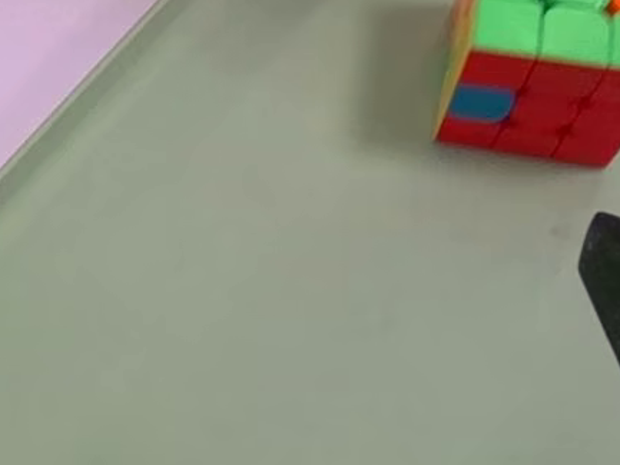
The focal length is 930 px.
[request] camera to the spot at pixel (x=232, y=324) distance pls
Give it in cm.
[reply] 29.0 cm or so.
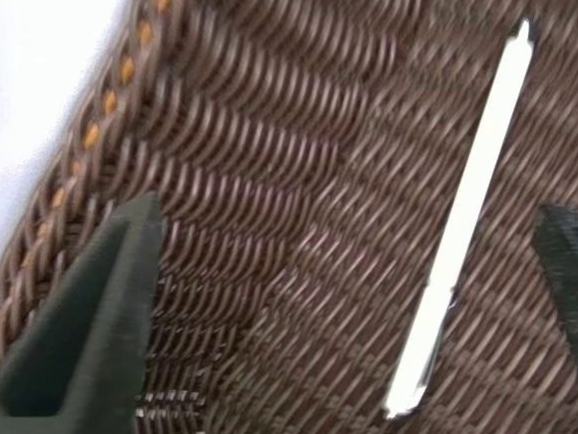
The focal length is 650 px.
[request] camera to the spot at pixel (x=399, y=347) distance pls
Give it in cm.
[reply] 23.0 cm or so.
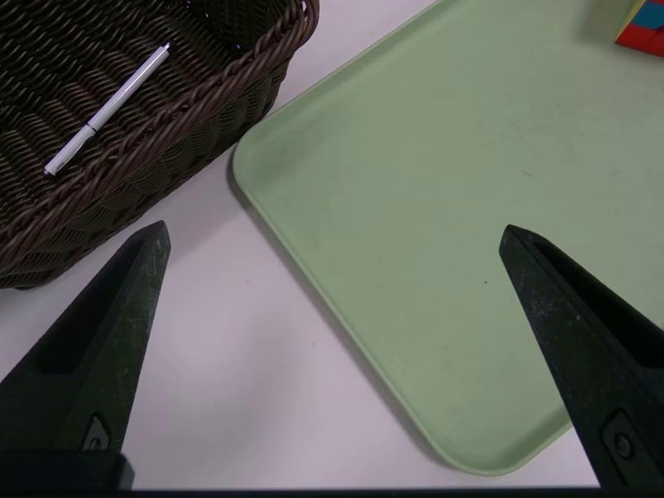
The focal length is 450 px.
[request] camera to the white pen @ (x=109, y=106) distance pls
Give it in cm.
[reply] 32.1 cm or so.
